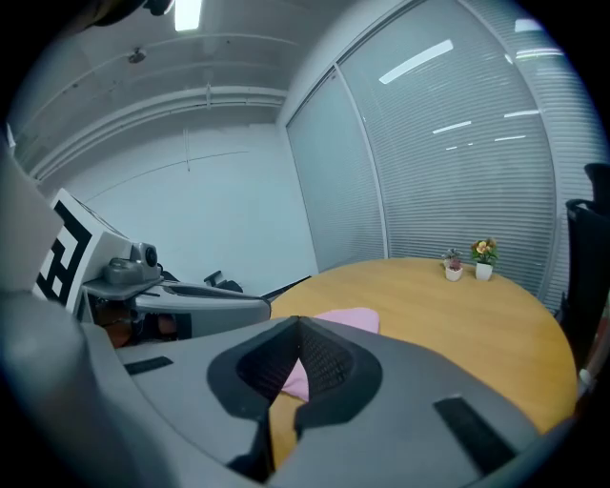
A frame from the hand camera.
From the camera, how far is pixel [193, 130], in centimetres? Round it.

It's roughly 136 centimetres from the lens.

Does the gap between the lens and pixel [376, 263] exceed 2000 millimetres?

no

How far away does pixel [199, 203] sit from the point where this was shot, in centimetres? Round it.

Maybe 152 centimetres.

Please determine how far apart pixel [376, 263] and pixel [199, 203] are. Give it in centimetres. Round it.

About 194 centimetres apart.

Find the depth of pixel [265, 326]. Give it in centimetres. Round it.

Roughly 9 centimetres.

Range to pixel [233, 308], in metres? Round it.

Pixel [233, 308] sits about 0.11 metres away.

